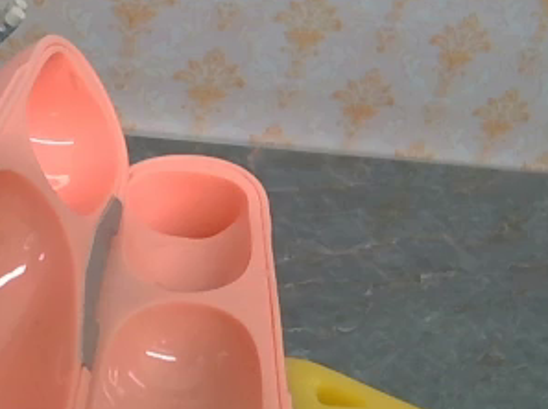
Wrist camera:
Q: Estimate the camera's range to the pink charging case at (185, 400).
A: 7 cm
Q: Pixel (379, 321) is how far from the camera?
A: 46 cm
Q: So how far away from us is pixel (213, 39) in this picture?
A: 57 cm
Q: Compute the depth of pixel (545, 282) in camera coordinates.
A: 55 cm
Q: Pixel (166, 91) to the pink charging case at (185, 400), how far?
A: 53 cm
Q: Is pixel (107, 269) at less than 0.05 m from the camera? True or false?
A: false
